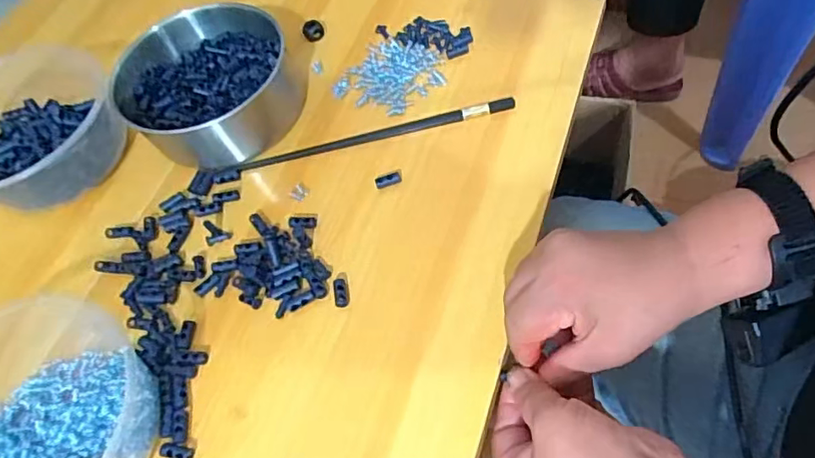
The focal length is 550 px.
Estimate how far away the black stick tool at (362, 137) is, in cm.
41.1
